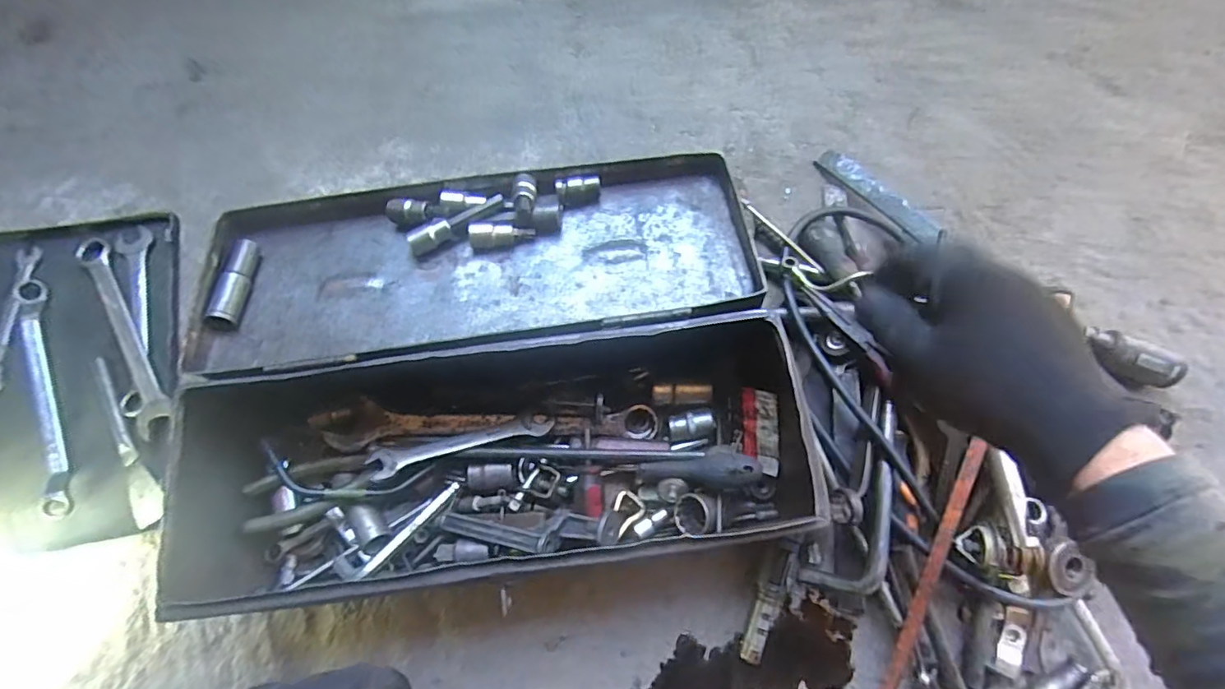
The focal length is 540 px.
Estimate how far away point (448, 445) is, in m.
0.446
